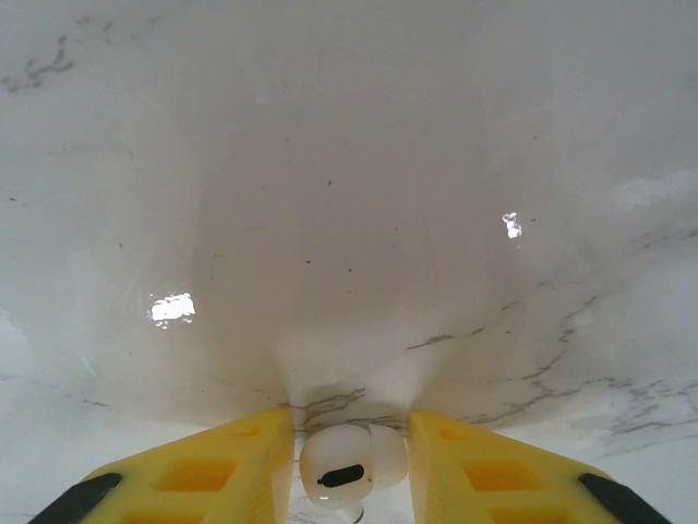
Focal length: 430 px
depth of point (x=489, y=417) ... 9.0 centimetres
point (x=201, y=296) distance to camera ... 7.3 centimetres
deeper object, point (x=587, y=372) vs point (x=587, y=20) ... point (x=587, y=372)
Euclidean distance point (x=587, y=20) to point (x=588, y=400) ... 7.0 centimetres
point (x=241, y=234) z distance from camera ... 6.7 centimetres
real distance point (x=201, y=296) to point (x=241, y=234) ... 1.5 centimetres
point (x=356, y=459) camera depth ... 8.3 centimetres
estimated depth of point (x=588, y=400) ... 8.7 centimetres
